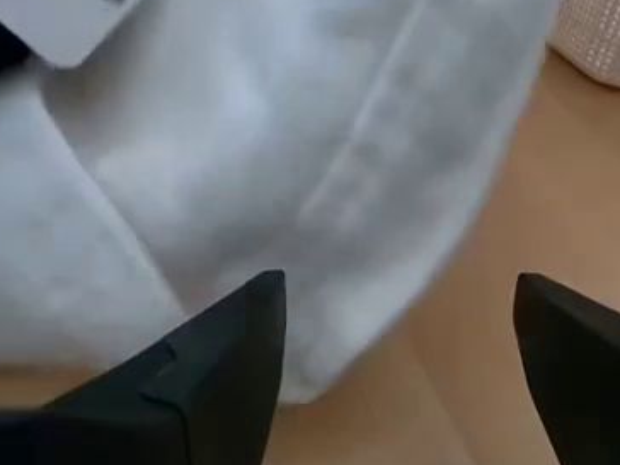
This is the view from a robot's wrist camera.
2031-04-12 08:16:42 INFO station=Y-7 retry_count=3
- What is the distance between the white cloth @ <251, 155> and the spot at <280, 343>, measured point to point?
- 3.8 cm.
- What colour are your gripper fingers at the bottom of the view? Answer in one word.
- Black
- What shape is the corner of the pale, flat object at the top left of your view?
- The corner is rounded.
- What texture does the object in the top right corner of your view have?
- It has a woven-looking texture with a grid of small dots.
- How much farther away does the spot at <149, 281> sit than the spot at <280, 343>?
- 2.1 cm.
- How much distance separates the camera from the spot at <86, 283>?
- 11.9 cm.
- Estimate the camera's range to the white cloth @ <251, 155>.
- 11.3 cm.
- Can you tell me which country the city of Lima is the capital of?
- Peru
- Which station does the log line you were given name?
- The log line names station Y-7.
